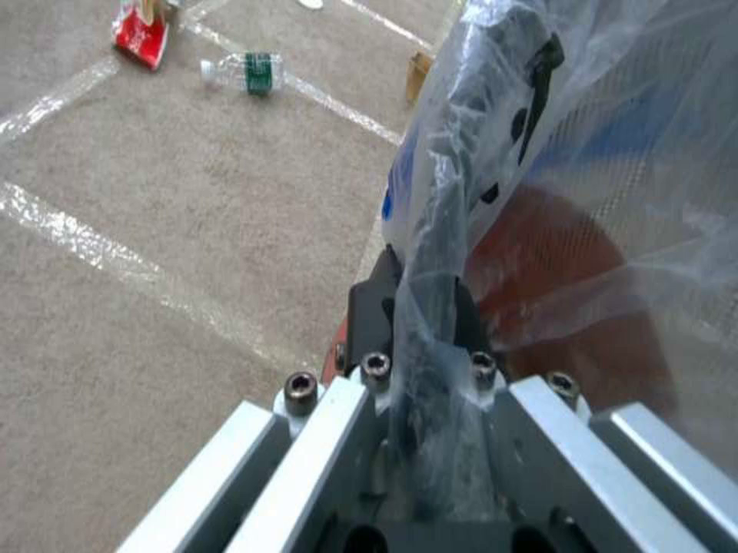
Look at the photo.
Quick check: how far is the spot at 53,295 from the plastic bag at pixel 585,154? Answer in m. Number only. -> 0.620
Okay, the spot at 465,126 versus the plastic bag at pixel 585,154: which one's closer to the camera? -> spot at 465,126
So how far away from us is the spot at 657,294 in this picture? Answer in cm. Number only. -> 18.2
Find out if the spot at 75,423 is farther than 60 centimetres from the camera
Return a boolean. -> False
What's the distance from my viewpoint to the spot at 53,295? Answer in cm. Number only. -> 49.7
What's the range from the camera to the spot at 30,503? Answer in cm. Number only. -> 38.3
